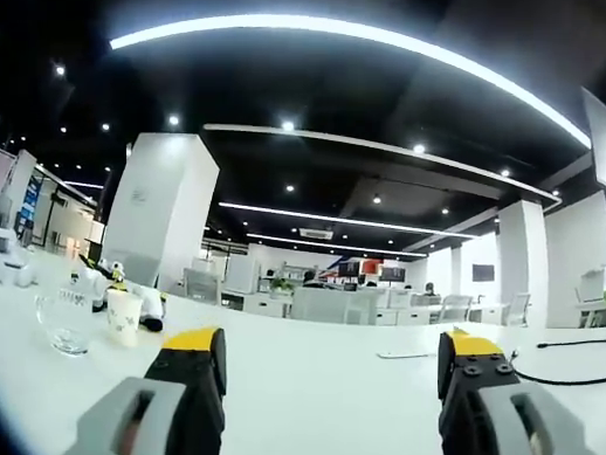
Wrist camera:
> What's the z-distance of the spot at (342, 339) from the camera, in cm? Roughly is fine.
74 cm
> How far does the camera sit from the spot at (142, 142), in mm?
2768 mm
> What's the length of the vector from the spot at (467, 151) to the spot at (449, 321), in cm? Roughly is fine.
235 cm
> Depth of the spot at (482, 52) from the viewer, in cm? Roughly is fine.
138 cm
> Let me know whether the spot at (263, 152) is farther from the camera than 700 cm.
nope
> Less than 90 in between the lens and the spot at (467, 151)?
nope
